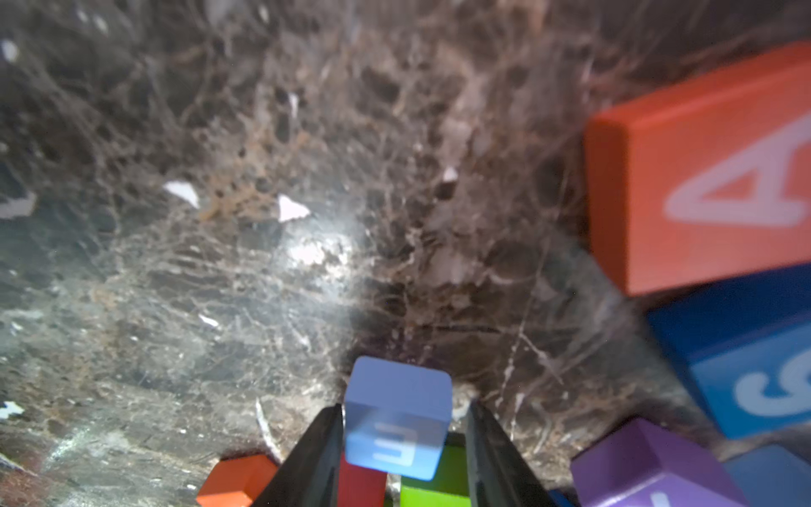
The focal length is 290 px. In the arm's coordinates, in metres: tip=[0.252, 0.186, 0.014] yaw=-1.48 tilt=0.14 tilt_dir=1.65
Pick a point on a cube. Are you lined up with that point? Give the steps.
Cube: pixel (710, 189)
Spot straight below the gripper: (403, 422)
Offset right in the image ≈ 0.049 m
Offset up in the image ≈ 0.077 m
Image right, in the arm's axes = (cos(yaw), sin(yaw)) = (cos(-1.48), sin(-1.48)) = (0.091, -0.996)
Image up, in the arm's axes = (-sin(yaw), cos(yaw)) = (0.996, 0.091)
Move = offset right × image right + offset up × image up = 0.049 × (0.091, -0.996) + 0.077 × (0.996, 0.091) = (0.081, -0.042) m
Goal = tip + move = (0.252, 0.186) + (0.081, -0.042) = (0.333, 0.144) m
Distance to move = √(0.081² + (-0.042)²) = 0.091 m
Lined up (within 0.02 m)? 0.091 ≥ 0.02, so no
